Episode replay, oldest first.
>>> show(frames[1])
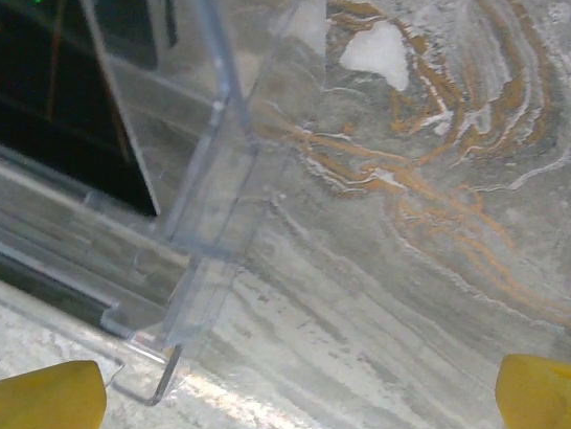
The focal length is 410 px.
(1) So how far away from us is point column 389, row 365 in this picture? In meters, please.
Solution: 0.124 m
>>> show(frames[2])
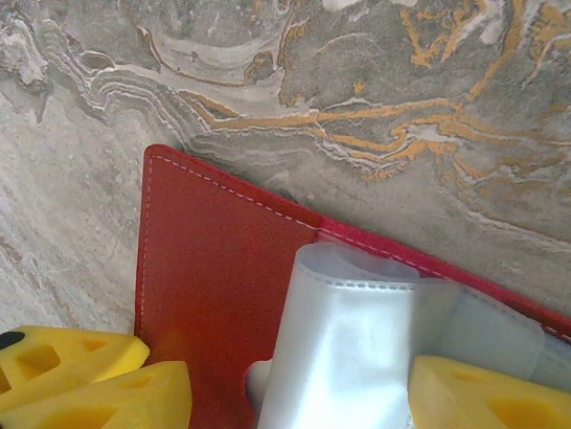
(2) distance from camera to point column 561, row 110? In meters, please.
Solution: 0.073 m
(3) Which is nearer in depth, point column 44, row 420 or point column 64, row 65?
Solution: point column 44, row 420
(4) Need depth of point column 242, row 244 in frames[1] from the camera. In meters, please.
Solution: 0.128 m
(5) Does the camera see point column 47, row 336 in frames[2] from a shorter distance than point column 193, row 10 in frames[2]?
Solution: nope
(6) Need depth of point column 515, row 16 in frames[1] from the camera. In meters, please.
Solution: 0.119 m
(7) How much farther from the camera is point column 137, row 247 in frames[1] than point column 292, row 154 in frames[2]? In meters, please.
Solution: 0.027 m
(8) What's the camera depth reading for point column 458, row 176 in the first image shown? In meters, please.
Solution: 0.121 m
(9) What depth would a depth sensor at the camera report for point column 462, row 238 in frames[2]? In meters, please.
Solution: 0.086 m
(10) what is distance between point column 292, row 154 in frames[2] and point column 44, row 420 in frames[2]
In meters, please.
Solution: 0.074 m
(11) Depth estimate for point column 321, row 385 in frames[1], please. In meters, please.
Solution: 0.126 m
